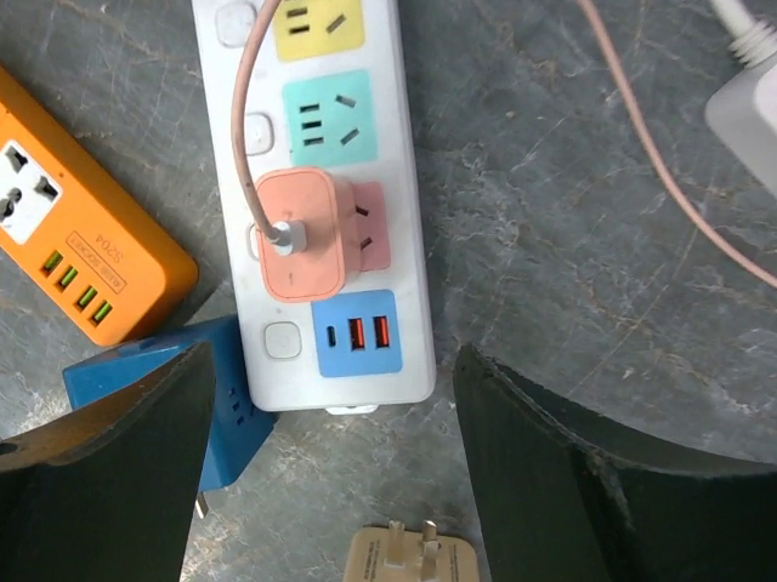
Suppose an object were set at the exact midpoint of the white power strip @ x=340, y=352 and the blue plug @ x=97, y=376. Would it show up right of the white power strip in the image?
no
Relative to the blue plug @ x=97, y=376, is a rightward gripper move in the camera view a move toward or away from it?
away from
